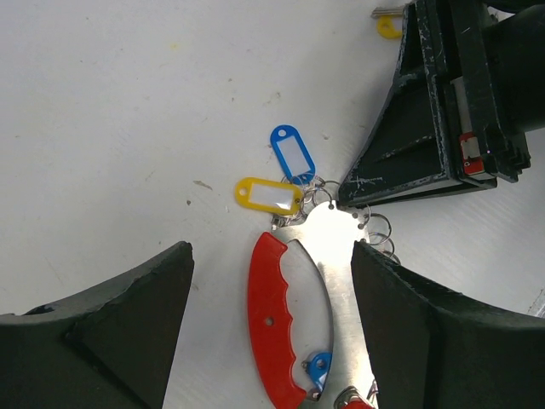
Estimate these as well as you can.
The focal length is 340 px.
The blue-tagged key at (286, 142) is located 12 cm from the end effector's fingertips.
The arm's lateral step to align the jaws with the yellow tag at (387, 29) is 9 cm to the right.
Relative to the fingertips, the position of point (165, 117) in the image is higher.
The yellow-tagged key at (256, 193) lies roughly 10 cm from the fingertips.
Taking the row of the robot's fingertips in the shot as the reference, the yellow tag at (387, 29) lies above it.
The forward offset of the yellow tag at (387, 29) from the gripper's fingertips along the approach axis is 20 cm.
